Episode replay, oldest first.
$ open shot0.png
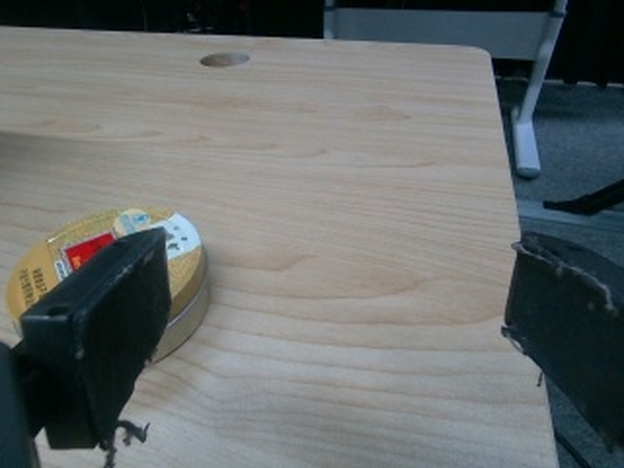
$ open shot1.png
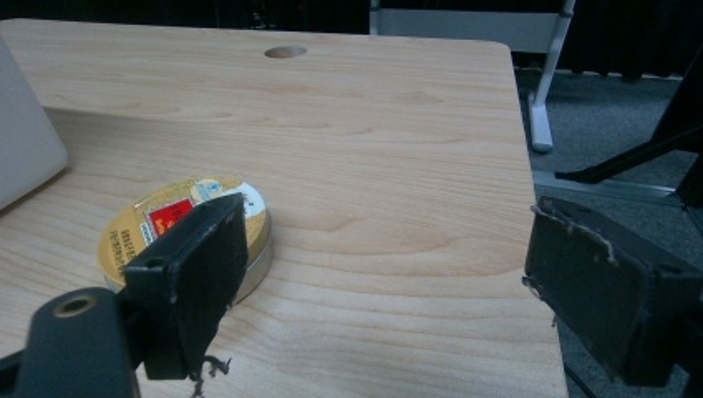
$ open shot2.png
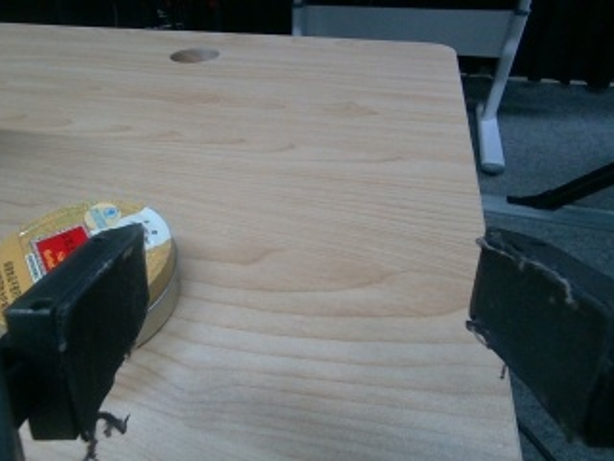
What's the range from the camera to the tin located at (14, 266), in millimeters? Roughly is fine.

143 mm

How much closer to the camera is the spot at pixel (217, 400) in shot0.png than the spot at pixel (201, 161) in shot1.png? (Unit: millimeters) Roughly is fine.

102 mm

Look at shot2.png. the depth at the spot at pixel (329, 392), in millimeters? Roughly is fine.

137 mm

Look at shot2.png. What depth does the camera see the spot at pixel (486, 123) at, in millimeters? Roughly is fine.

1488 mm

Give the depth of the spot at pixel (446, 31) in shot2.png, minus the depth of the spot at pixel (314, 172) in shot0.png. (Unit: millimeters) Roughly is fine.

1081 mm

